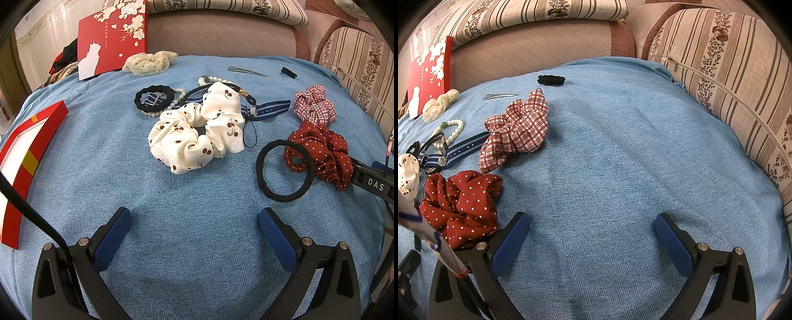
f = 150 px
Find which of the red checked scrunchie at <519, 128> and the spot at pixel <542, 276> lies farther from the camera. The red checked scrunchie at <519, 128> is deeper.
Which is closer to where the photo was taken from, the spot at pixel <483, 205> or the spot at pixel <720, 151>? The closer one is the spot at pixel <483, 205>.
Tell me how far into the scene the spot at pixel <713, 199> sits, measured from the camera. 11.3 cm.
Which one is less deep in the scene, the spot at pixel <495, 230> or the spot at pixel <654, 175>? the spot at pixel <495, 230>
